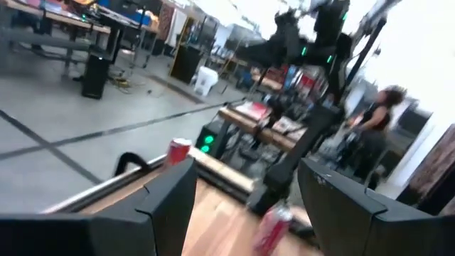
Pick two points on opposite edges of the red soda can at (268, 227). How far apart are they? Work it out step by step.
Physical span ≈ 6.2 cm
Endpoints: (261, 222), (282, 237)
Span in pixels = √((282 - 261)² + (237 - 222)²) = 26 px
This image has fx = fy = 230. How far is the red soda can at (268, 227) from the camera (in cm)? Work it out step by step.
Depth = focal length · physical span / span in pixels = 230 · 6.2 / 26 = 54.8 cm
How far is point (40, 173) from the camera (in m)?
1.642
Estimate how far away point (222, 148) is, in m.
2.166
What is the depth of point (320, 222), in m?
0.085
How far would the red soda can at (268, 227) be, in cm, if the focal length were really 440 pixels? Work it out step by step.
Depth = focal length · physical span / span in pixels = 440 · 6.2 / 26 = 104.9 cm
